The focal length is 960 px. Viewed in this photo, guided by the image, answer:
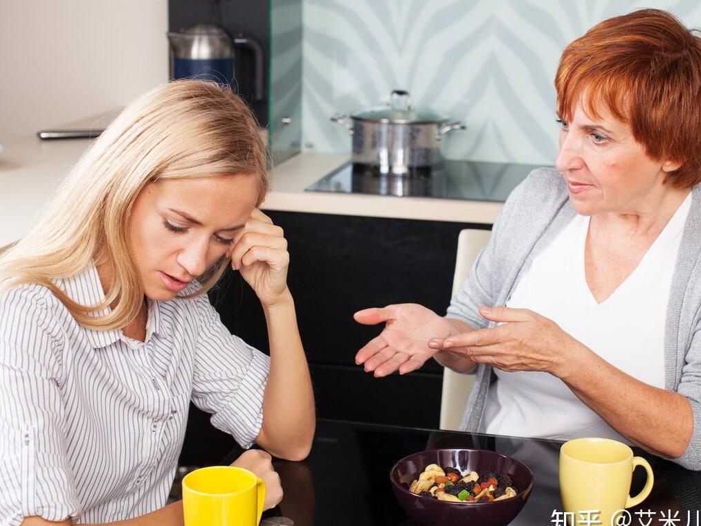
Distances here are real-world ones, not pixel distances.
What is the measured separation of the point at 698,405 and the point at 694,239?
0.96 ft

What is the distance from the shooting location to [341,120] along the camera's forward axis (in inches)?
105

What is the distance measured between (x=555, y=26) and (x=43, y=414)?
202 centimetres

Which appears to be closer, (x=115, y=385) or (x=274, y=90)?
(x=115, y=385)

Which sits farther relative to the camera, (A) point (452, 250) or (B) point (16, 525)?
(A) point (452, 250)

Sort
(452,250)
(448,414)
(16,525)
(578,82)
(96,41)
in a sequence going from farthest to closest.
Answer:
(96,41) → (452,250) → (448,414) → (578,82) → (16,525)

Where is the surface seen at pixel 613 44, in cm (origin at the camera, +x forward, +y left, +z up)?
(142, -39, 32)

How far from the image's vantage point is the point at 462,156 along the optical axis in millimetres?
2756

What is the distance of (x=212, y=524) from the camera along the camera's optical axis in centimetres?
89

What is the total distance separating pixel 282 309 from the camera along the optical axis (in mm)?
1353

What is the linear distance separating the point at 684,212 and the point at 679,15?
1.21 metres

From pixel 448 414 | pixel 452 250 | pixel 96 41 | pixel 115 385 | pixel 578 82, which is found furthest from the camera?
pixel 96 41

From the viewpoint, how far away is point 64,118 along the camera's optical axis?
297cm

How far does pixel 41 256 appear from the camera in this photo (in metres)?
1.11

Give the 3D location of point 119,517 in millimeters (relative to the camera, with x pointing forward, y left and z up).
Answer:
(1210, 290, -320)

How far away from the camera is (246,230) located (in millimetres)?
1297

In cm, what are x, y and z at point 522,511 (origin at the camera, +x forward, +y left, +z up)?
(108, -19, -28)

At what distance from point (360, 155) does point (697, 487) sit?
1550 mm

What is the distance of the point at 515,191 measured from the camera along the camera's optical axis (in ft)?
5.61

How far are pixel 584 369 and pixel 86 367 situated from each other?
0.64 metres

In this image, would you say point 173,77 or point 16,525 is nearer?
point 16,525

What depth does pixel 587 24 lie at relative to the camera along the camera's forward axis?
260cm

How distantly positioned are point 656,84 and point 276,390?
2.32 feet
